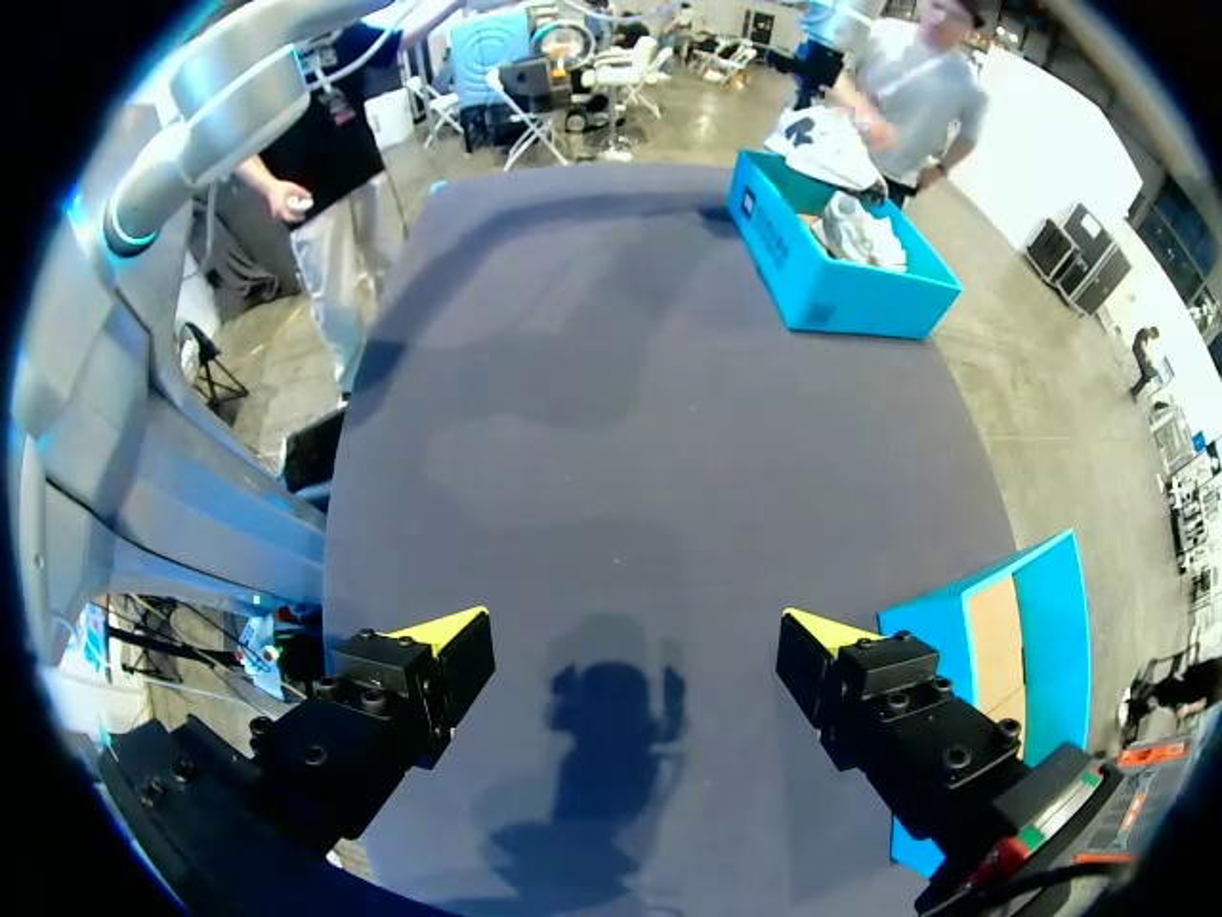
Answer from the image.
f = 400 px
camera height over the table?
40.5 cm.
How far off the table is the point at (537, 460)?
0.0 cm.
